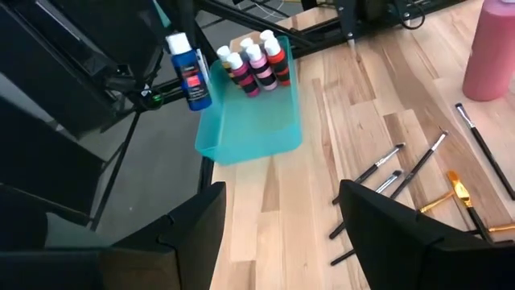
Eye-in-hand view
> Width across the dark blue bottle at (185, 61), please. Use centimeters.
2.6 cm
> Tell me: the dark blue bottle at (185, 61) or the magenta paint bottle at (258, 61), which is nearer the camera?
the dark blue bottle
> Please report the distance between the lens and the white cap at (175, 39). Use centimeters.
31.6 cm
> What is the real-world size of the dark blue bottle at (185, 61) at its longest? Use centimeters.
9.8 cm
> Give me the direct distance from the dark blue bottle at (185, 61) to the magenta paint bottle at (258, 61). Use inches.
8.4 in
